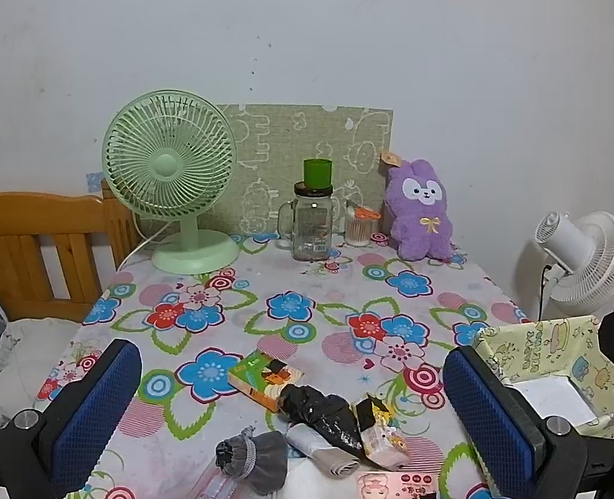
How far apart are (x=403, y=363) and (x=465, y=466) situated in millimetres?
168

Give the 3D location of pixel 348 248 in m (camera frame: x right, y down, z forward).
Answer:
(0.086, -0.003, 0.760)

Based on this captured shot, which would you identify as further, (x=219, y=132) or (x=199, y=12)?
(x=199, y=12)

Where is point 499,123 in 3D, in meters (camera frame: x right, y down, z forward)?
(0.476, -0.304, 0.766)

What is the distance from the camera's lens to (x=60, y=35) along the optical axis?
564mm

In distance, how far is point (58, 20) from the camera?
1.792ft

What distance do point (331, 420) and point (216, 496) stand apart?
0.423 feet

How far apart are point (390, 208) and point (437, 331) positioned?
32.4cm

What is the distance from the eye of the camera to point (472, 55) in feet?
2.271

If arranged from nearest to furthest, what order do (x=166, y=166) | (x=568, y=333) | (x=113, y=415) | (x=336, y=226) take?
(x=113, y=415) → (x=568, y=333) → (x=166, y=166) → (x=336, y=226)

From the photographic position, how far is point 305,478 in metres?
0.267

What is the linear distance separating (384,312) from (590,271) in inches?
23.80

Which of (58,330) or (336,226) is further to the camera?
(336,226)

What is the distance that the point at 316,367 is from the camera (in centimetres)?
43.9

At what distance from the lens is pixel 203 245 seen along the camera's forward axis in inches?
27.45

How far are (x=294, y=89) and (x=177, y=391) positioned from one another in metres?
0.600

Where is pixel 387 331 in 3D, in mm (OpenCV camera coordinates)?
(115, 118, 504)

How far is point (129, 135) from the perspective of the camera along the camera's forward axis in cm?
48.5

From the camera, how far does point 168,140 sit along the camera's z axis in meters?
0.496

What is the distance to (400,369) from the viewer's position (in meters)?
0.434

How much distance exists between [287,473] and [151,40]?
77.5cm

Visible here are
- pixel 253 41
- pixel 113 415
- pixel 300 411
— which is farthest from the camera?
pixel 253 41

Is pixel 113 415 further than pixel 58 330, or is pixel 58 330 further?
pixel 58 330
